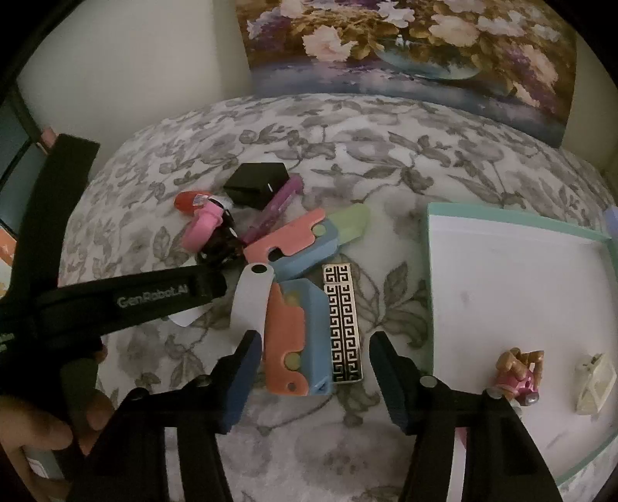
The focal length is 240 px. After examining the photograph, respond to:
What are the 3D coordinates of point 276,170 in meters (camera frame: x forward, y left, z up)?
(0.198, 0.033, 0.092)

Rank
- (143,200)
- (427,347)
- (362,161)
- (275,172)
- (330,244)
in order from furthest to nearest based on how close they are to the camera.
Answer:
(143,200) > (362,161) > (275,172) > (330,244) > (427,347)

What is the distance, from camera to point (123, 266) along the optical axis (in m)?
0.22

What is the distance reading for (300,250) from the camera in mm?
168

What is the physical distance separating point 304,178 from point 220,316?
0.15 meters

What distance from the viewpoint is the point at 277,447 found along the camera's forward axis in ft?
0.41

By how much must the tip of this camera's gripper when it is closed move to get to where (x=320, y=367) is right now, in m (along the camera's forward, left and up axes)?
(-0.002, -0.003, -0.018)

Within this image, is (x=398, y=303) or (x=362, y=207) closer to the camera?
(x=398, y=303)

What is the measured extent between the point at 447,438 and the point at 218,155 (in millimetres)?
353

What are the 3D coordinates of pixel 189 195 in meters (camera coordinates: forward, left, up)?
(0.220, 0.132, 0.081)

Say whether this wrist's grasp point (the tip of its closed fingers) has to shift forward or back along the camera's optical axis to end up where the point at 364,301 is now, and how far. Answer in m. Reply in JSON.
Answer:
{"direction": "forward", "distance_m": 0.033}

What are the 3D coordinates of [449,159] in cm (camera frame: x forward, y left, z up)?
(21.0, -15.1, 12.4)

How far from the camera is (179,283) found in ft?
0.30

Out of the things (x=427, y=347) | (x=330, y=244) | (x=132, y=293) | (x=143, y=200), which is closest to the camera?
(x=132, y=293)

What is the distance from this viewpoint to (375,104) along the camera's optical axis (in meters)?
0.28

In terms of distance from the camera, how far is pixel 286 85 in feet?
1.07

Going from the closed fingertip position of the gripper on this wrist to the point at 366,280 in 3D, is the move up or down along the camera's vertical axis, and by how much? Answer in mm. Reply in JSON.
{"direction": "up", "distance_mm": 30}

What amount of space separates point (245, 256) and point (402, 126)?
0.25 meters

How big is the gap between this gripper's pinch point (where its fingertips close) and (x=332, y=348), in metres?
0.02

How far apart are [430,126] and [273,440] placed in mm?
373

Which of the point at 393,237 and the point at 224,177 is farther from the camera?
the point at 224,177

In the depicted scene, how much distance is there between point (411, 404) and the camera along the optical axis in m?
0.07

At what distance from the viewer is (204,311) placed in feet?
0.57

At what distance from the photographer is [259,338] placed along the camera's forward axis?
113mm

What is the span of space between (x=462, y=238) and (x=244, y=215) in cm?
19.6

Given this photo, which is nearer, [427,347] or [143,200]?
[427,347]

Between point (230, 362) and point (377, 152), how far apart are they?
24.0 cm
